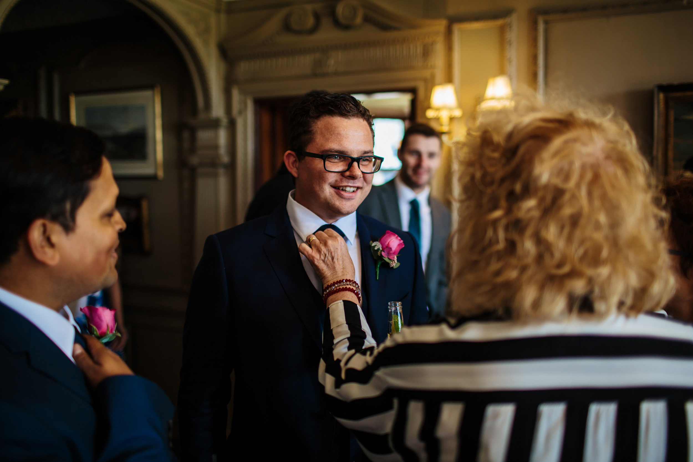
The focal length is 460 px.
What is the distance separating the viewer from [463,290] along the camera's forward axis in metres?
0.87

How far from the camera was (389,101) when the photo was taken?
6.73m

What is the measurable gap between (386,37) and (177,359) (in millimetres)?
3659

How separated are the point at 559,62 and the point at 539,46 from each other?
0.20 meters

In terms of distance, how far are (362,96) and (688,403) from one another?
13.2 feet

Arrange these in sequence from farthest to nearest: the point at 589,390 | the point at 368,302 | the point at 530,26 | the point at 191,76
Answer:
the point at 191,76
the point at 530,26
the point at 368,302
the point at 589,390

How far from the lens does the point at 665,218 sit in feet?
3.22

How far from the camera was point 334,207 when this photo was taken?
1472 mm

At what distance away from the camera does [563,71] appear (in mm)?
3615

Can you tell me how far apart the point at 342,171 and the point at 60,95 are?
16.7ft

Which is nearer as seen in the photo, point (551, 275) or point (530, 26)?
point (551, 275)

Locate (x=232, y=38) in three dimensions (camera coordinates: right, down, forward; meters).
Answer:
(-1.10, -1.86, 4.45)

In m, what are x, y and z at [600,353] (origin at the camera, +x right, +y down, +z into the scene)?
(0.44, 0.21, 0.79)

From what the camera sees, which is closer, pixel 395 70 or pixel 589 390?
pixel 589 390

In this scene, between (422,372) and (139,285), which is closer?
(422,372)

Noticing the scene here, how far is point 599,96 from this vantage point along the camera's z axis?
354 cm

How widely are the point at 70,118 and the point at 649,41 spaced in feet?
18.3

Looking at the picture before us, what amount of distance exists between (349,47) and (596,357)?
380 cm

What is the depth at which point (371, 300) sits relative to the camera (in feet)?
4.77

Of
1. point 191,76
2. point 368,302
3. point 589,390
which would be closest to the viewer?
point 589,390

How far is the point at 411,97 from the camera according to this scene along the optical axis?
4137 mm

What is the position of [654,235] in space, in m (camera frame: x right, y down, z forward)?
(0.57, 0.01, 0.86)

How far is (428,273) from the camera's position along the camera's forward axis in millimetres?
3174
